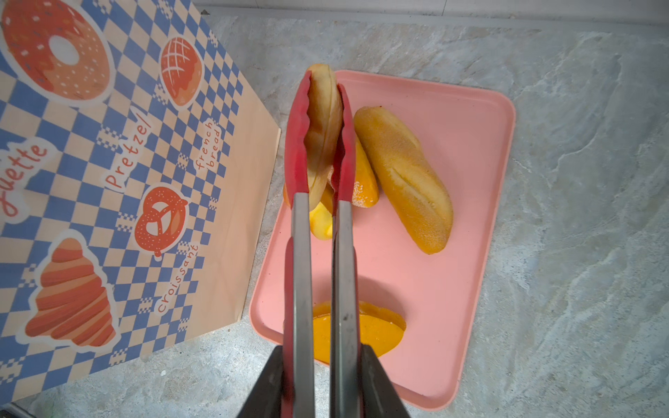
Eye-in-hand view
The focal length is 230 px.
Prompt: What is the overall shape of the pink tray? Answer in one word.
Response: rectangular

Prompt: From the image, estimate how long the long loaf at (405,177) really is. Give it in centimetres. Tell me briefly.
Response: Tip to tip, the long loaf at (405,177) measures about 18.4 centimetres.

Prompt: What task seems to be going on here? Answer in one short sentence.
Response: The gripper is moving a piece of bread with red-tipped tongs, between a tray and a patterned box.

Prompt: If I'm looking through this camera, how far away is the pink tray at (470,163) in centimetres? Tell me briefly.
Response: From where the picture was taken, the pink tray at (470,163) is about 30.7 centimetres away.

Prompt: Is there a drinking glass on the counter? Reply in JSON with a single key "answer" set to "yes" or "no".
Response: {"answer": "no"}

